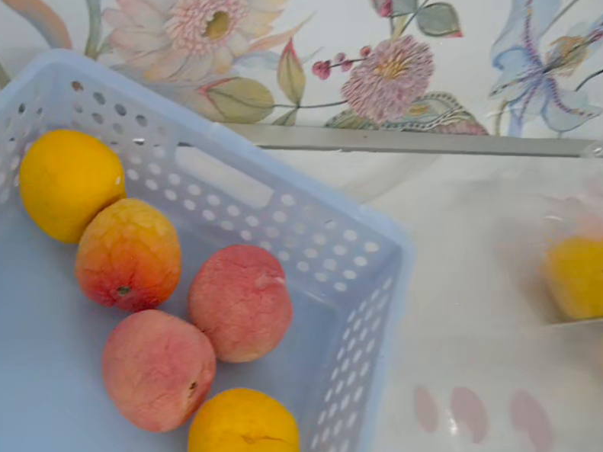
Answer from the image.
In a left-to-right mirrored copy of this picture, which half holds the peach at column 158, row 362: left or right? Return JSON. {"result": "right"}
If the arm reached for the image centre instead of the lemon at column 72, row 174, which way would it be off from the lemon, left or right? Return JSON. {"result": "right"}
Which half of the frame is the better place to drop a tool that must not touch the lemon, left or right? Return JSON. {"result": "right"}
Is the peach less or more of a hazard to an arm working on the right side of the view than to one on the left? Return JSON. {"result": "less"}
